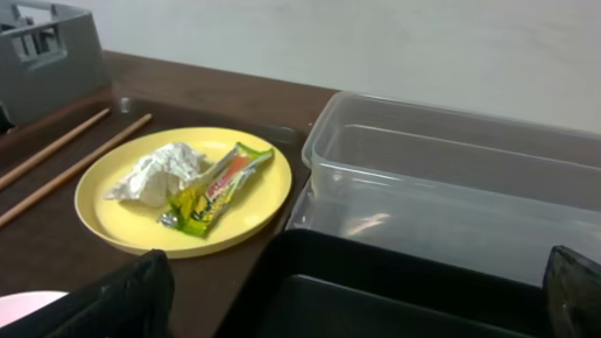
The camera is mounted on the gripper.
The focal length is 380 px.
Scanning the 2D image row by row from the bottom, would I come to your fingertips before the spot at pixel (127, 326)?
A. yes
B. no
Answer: B
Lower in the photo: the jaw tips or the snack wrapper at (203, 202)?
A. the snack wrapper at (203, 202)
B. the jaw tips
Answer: B
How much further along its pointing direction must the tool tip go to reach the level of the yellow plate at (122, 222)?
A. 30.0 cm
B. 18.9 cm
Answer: B
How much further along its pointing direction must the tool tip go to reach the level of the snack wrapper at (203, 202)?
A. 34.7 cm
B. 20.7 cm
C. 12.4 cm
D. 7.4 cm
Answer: B
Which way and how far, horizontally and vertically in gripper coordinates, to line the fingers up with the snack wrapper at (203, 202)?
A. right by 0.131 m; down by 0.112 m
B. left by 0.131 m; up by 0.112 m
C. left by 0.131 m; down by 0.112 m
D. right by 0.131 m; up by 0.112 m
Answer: C
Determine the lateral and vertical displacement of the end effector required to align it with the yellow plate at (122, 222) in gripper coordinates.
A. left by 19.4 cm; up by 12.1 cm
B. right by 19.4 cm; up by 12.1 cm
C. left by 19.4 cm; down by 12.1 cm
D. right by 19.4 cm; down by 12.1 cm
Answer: C
